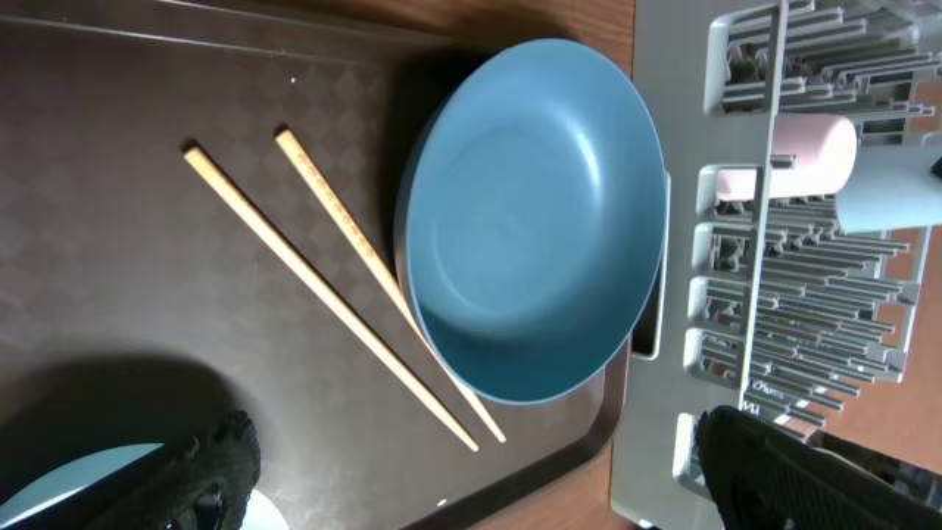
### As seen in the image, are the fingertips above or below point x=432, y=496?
In the image, the fingertips are above point x=432, y=496.

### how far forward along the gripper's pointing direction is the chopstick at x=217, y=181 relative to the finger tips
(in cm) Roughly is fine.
13 centimetres ahead.

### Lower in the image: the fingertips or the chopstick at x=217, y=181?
The fingertips are lower in the image.

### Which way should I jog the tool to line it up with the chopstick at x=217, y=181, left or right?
Going by the photo, left.

